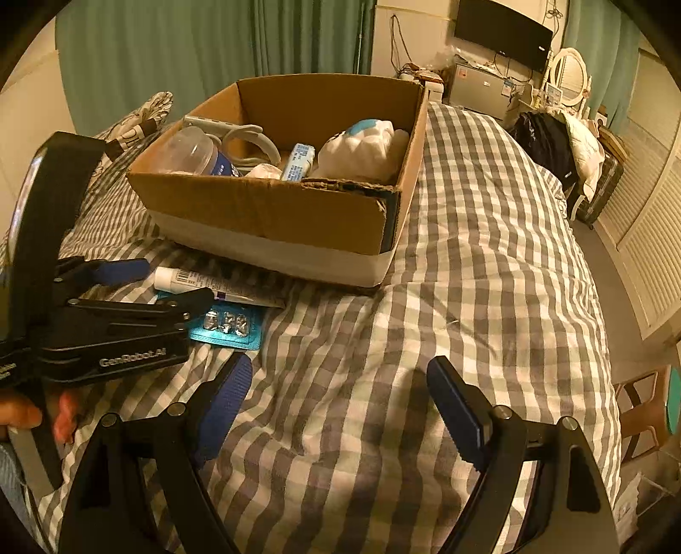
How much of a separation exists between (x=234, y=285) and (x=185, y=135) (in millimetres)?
137

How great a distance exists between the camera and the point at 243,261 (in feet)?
0.637

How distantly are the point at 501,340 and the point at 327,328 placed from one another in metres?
0.113

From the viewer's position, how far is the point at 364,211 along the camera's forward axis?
0.120 meters

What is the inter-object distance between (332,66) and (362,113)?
1.940 metres

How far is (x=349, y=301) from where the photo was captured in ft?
0.617

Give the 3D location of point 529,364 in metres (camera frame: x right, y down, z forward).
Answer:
(0.110, 0.046, 0.119)

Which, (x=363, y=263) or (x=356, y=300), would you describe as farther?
(x=356, y=300)

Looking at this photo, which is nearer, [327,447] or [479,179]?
[327,447]

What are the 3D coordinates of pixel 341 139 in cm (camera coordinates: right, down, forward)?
(0.1, -10.2, 16.5)

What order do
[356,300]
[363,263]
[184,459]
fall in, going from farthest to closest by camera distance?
[356,300] > [363,263] > [184,459]

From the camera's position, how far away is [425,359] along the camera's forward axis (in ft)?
0.418

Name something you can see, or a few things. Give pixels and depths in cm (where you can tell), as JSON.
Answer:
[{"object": "tube", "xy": [204, 283]}, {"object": "dark bag", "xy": [544, 141], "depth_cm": 67.1}, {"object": "stool", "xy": [642, 409]}, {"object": "pack", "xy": [232, 328], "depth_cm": 19.4}, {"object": "box", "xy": [272, 212], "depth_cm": 13.6}, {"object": "fridge", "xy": [481, 87], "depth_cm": 107.8}]

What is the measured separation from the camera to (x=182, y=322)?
0.410 ft

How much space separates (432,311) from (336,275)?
6.8 centimetres

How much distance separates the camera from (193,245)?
19.8 centimetres

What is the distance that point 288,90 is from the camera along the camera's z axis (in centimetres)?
22.6

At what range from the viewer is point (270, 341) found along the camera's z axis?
0.184 meters
